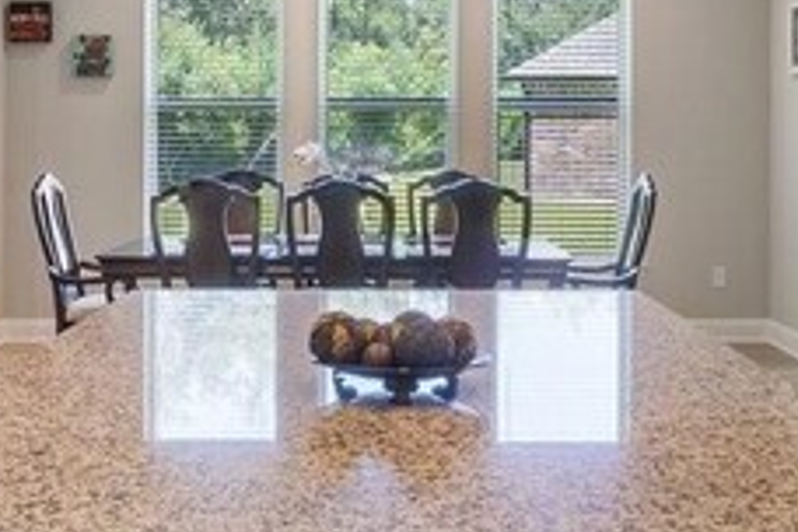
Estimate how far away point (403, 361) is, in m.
1.712
